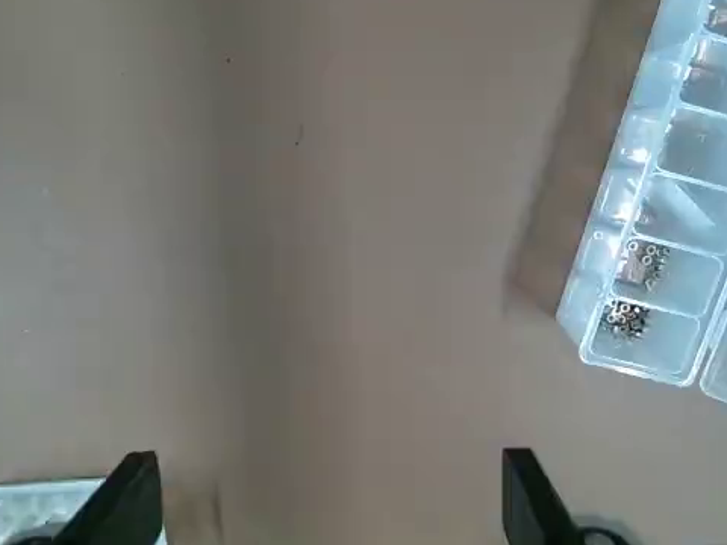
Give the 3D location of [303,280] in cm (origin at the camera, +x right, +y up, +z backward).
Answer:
(-6.2, -0.8, -60.7)

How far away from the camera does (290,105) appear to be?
564mm

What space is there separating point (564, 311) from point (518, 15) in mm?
294

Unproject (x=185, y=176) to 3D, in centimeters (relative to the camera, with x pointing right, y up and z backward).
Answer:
(-17.7, 9.6, -58.2)

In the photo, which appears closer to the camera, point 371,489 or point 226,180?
point 226,180

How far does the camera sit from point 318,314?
2.021 feet

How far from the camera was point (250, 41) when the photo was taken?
0.549 m

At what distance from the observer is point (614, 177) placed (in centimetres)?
55.6

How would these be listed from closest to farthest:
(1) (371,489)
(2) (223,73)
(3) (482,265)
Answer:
1. (2) (223,73)
2. (3) (482,265)
3. (1) (371,489)

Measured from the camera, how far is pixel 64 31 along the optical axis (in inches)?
21.57

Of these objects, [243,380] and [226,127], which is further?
[243,380]

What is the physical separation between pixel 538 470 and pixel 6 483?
0.725 meters

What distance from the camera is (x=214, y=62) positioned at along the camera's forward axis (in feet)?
1.818

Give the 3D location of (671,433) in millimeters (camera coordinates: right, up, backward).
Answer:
(340, -177, -647)

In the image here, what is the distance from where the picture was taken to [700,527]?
2.215 feet

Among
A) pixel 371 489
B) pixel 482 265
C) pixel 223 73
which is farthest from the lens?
pixel 371 489

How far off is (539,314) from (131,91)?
1.535 feet

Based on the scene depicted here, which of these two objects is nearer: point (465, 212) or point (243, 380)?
point (465, 212)

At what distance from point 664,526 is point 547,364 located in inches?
9.74

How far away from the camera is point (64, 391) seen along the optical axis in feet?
2.099

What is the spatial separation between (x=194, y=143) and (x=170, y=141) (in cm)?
2.4

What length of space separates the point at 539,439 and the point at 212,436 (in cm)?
36.0

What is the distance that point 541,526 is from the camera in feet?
0.350
